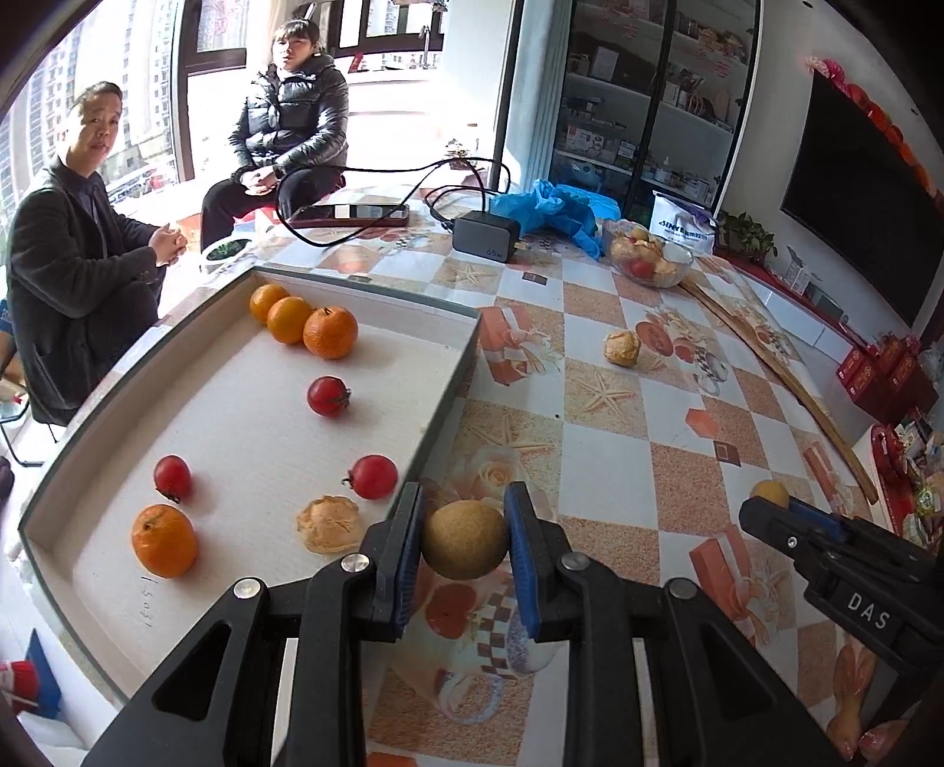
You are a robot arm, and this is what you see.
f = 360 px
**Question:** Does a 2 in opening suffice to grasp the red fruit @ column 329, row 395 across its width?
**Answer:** Yes.

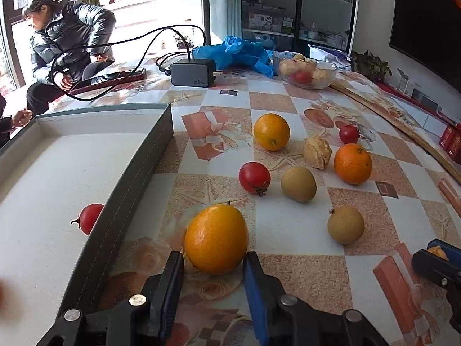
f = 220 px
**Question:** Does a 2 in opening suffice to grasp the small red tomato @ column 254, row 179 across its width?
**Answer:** Yes.

